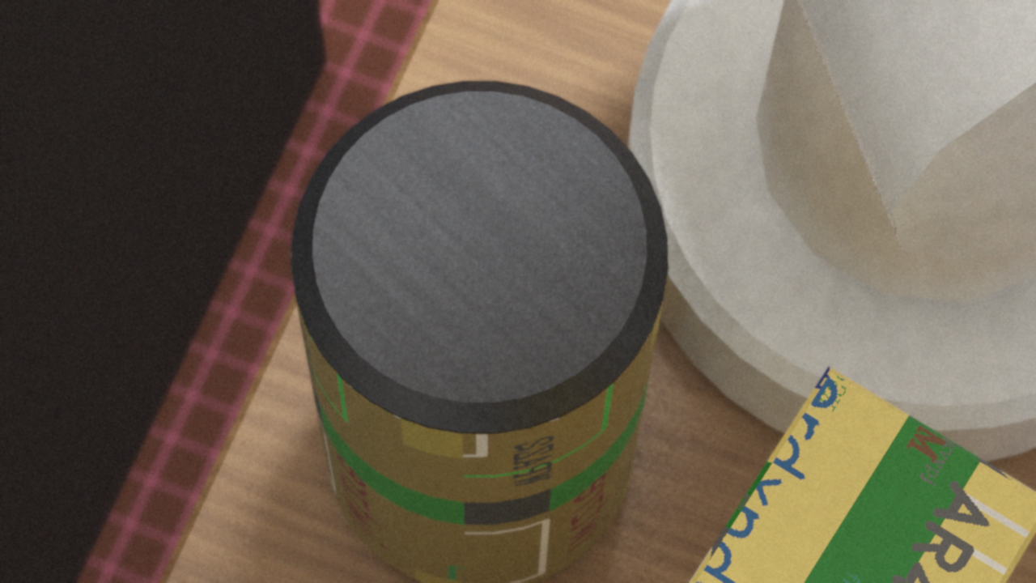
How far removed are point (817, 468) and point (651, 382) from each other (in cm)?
20.4

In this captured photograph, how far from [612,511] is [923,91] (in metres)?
0.168

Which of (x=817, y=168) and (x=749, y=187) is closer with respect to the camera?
(x=817, y=168)

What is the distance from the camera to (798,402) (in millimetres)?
552

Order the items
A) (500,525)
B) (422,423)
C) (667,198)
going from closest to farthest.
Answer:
1. (422,423)
2. (500,525)
3. (667,198)

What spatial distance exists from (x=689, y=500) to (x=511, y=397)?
129 millimetres

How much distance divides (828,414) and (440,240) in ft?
0.337

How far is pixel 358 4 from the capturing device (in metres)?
1.497

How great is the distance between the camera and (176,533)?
4.557 ft

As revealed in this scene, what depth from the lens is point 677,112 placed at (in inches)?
22.24

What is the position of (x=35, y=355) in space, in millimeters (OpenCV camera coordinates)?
(-210, 28, 1156)

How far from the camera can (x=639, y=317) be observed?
0.458 m

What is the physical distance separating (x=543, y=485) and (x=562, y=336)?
0.046 metres

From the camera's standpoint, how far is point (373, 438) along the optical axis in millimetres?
476

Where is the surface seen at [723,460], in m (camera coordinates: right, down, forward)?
(0.044, 0.036, 0.575)

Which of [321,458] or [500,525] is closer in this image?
[500,525]

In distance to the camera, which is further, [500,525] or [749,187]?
[749,187]

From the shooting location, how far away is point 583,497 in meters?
0.516

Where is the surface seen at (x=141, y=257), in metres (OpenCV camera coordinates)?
(-0.179, -0.016, 1.262)

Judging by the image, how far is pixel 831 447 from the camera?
1.241 ft

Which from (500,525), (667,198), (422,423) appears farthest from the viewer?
(667,198)

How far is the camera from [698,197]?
0.558m

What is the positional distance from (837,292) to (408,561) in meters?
0.105
